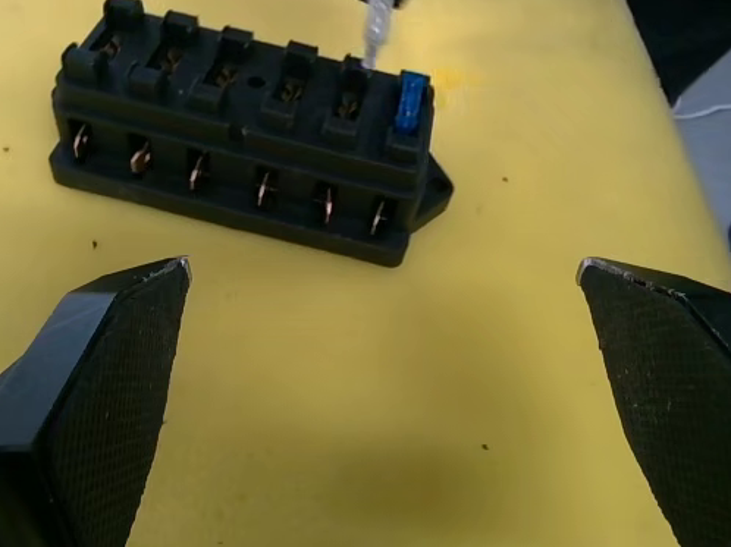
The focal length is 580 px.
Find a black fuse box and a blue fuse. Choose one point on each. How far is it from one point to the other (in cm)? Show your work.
Black fuse box: at (229, 129), depth ≈ 14.0 cm
Blue fuse: at (414, 82), depth ≈ 14.2 cm
Gap across the image ≈ 4.7 cm
Depth gap = 14.2 − 14.0 = 0.2 cm
Distance = √(gap across the image² + depth gap²) = √(4.7² + 0.2²) = 4.7 cm
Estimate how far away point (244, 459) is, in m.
0.12
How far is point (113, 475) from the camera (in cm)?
7.1
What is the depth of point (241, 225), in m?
0.15
